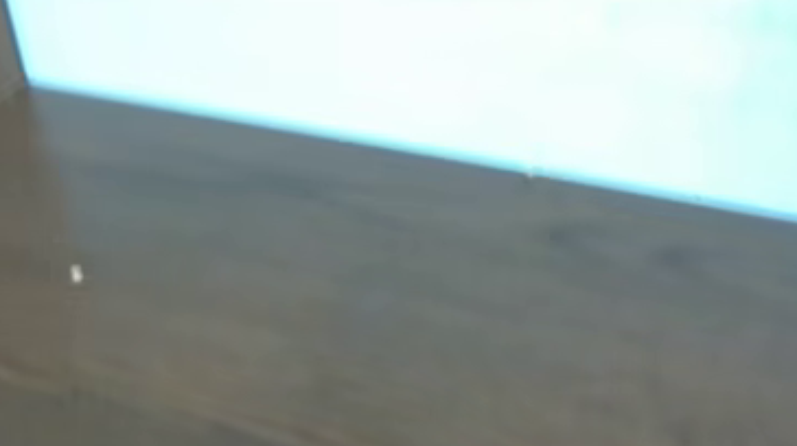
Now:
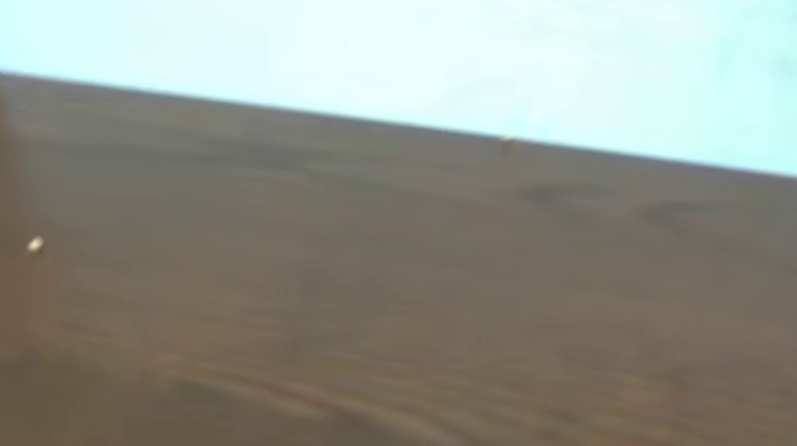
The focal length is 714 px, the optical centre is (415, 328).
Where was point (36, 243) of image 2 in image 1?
[76, 273]
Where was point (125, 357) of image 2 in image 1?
[161, 394]
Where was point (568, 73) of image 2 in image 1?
[591, 113]
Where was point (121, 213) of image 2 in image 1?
[156, 242]
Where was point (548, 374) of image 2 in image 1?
[560, 426]
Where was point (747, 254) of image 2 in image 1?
[758, 305]
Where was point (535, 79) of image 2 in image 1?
[558, 118]
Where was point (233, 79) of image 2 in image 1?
[264, 104]
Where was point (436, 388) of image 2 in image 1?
[454, 436]
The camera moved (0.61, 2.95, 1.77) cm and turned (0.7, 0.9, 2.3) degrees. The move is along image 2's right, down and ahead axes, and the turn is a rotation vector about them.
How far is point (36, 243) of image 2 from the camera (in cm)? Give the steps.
In image 1: (76, 273)
Lens distortion: small
Corrected for the turn = (76, 273) rotated by (-0.7, -0.9, -2.3) degrees = (61, 295)
Disparity in y = 295 - 243 = 52 px
Pixels from centre = 295 - 328 = -33 px
Depth = (focal length * move down - pixels from centre * move ahead) / disparity = (714 * 2.95 - (-33) * 1.77) / 52 = (2106.3 - (-58.41)) / 52 = 2164.71 / 52 = 41.6 cm
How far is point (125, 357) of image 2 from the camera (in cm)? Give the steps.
In image 1: (161, 394)
Lens distortion: small
Corrected for the turn = (161, 394) rotated by (-0.7, -0.9, -2.3) degrees = (151, 414)
Disparity in y = 414 - 357 = 57 px
Pixels from centre = 414 - 328 = 86 px
Depth = (focal length * move down - pixels from centre * move ahead) / disparity = (714 * 2.95 - 86 * 1.77) / 57 = (2106.3 - 152.22) / 57 = 1954.08 / 57 = 34.3 cm
